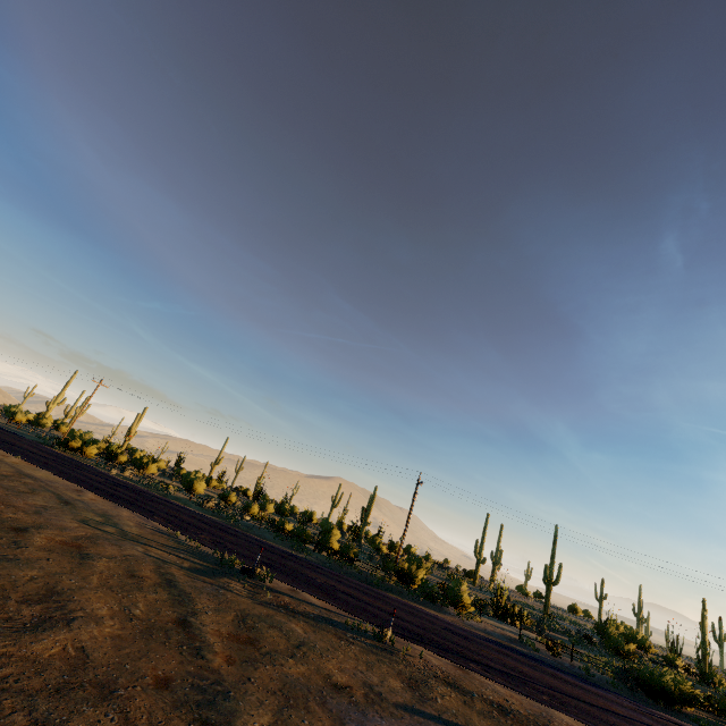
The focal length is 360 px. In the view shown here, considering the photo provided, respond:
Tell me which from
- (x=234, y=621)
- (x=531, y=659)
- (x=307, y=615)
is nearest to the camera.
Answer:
(x=234, y=621)

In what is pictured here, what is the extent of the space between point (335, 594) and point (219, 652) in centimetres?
984

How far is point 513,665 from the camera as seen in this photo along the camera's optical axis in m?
16.2

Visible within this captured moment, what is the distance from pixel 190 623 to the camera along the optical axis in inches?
379

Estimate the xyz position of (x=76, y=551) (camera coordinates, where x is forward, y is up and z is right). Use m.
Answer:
(11.83, -6.15, -9.33)

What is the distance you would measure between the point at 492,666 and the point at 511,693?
243 centimetres

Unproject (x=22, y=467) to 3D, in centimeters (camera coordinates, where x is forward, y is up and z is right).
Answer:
(2136, -617, -2006)

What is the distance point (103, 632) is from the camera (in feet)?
25.6

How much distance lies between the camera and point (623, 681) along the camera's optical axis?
20.4m

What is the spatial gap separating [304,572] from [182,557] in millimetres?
7519

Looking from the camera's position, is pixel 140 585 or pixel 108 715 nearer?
pixel 108 715

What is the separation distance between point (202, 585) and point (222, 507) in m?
23.1

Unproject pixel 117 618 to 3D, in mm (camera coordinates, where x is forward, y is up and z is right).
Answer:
(8570, -6039, -5798)

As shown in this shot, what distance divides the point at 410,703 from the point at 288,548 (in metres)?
19.7

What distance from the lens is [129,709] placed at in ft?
19.4

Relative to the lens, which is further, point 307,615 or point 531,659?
point 531,659

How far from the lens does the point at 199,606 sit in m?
10.8

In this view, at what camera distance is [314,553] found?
1089 inches

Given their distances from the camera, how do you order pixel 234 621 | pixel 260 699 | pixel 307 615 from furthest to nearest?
1. pixel 307 615
2. pixel 234 621
3. pixel 260 699

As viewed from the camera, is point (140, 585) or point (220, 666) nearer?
point (220, 666)

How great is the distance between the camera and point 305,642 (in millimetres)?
10898

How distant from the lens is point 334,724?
24.5 ft

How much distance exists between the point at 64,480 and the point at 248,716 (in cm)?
2217
